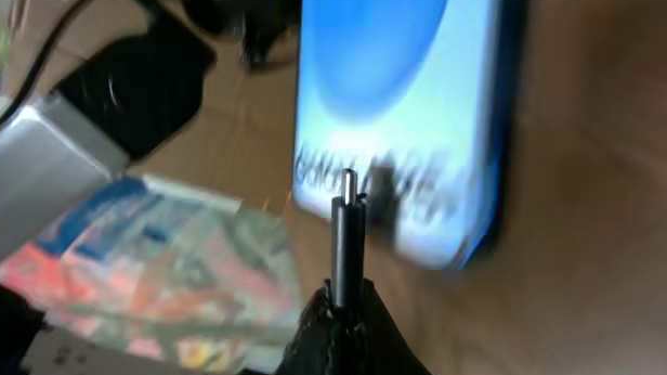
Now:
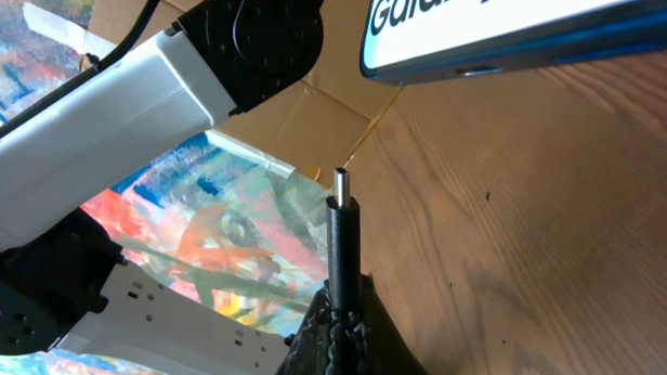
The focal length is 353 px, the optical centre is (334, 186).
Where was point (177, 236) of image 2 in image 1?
[128, 293]
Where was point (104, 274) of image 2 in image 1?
[25, 345]
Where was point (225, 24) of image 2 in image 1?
[105, 78]
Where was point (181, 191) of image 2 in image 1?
[126, 244]
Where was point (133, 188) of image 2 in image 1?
[72, 250]
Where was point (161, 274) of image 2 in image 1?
[116, 336]
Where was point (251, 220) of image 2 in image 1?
[206, 262]
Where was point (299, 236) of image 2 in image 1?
[257, 270]
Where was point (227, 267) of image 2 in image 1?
[188, 315]
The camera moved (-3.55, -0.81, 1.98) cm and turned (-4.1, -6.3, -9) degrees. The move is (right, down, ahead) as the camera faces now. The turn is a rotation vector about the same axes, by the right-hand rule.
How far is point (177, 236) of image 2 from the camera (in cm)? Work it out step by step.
Same point in image 1: (128, 293)
Lens distortion: small
Corrected for the turn = (128, 293) rotated by (4.1, 6.3, 9) degrees = (169, 233)
Parallax in x = 169 − 177 = -8 px, too small to triangulate
Estimated depth ≈ 101.9 cm
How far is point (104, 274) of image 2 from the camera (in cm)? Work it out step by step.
Same point in image 1: (25, 345)
Lens distortion: small
Corrected for the turn = (25, 345) rotated by (4.1, 6.3, 9) degrees = (77, 262)
Parallax in x = 77 − 104 = -27 px
Pixels from centre = 77 − 334 = -257 px
Depth = (focal length × move right − pixels from centre × move ahead) / parallax = (353 × (-3.55) − (-257) × 1.98) / (-27) = (-1253.15 − (-508.86)) / (-27) = -744.29 / (-27) = 27.6 cm
